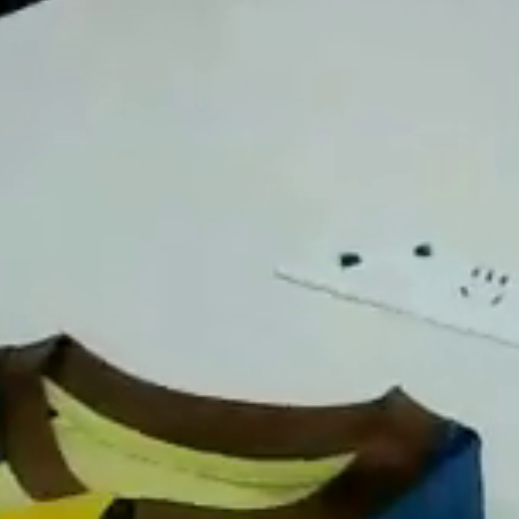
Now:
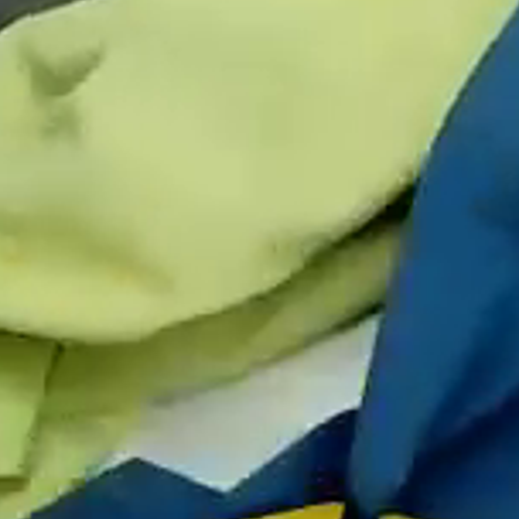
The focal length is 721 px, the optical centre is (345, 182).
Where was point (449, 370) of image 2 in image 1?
out of view
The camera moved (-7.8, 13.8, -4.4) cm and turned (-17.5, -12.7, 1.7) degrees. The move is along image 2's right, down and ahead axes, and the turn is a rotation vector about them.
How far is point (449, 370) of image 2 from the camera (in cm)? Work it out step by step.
Same point in image 1: out of view, so can't triangulate
Depth ~ 12.3 cm
